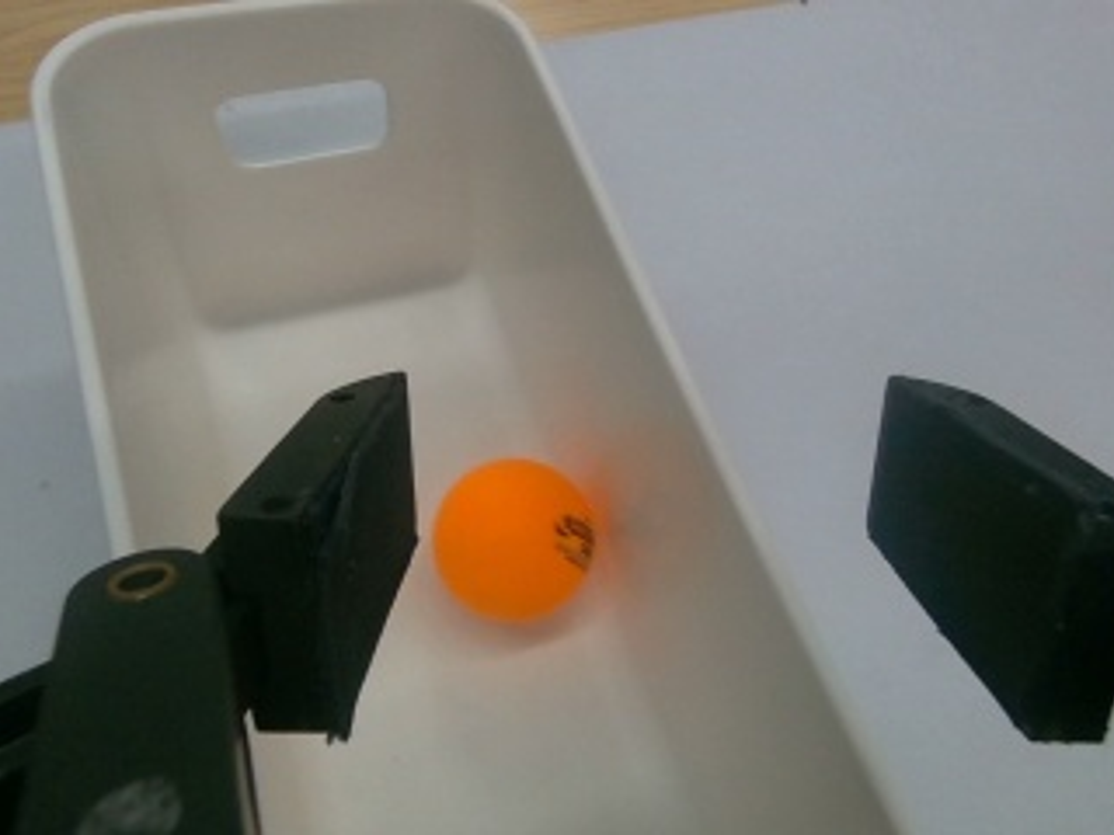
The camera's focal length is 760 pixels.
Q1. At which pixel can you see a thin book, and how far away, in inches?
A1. I can't answer that: there isn't a thin book in the photo.

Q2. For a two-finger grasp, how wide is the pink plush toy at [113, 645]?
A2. There isn't a pink plush toy in this view.

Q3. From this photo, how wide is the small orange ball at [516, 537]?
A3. It measures about 1.7in.

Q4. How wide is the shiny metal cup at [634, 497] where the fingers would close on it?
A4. There isn't a shiny metal cup in this view.

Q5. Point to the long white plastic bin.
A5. [262, 224]

